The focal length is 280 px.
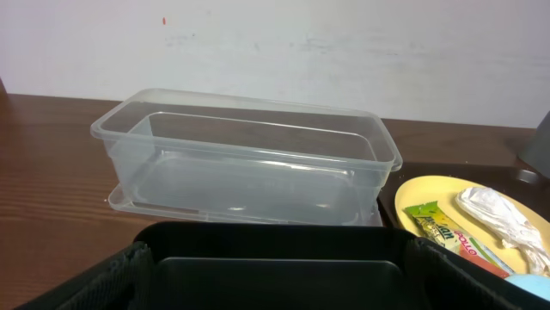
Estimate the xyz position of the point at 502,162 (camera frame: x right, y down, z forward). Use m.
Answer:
(0.404, 0.012, 0.495)

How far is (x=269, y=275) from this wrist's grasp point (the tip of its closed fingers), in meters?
0.191

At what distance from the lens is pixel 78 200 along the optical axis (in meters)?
0.339

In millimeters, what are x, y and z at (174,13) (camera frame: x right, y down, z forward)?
(-187, -260, 508)

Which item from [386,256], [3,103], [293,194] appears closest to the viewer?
[386,256]

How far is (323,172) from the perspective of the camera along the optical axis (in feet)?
1.029

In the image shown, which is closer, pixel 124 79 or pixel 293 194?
pixel 293 194

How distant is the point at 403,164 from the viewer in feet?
1.479

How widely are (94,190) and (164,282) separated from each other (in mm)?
180

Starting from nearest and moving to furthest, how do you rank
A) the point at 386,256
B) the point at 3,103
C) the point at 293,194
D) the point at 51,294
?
the point at 51,294
the point at 386,256
the point at 293,194
the point at 3,103

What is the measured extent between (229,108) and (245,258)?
0.766ft

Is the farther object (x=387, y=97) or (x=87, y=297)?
(x=387, y=97)

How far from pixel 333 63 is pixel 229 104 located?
254 mm

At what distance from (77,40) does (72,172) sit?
0.303 meters

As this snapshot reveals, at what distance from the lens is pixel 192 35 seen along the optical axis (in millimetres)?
528

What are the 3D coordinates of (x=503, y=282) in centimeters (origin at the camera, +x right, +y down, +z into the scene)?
(5.2, 2.9, 6.3)

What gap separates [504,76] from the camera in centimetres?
57.9

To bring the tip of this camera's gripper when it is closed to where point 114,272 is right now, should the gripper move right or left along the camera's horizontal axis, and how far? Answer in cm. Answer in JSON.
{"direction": "left", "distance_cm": 4.3}

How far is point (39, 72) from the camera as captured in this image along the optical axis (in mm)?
563

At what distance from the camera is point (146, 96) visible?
0.391 m

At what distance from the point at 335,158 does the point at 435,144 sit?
338 mm

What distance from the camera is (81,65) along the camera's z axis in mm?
556

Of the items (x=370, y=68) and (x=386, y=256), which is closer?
(x=386, y=256)

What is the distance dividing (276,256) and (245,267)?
33 mm

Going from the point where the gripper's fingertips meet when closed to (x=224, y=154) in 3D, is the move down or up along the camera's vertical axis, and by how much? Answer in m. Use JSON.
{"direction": "up", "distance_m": 0.035}

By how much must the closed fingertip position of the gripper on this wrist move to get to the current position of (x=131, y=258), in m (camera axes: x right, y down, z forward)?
(-0.043, -0.003, -0.012)

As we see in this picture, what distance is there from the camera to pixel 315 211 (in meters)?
0.346
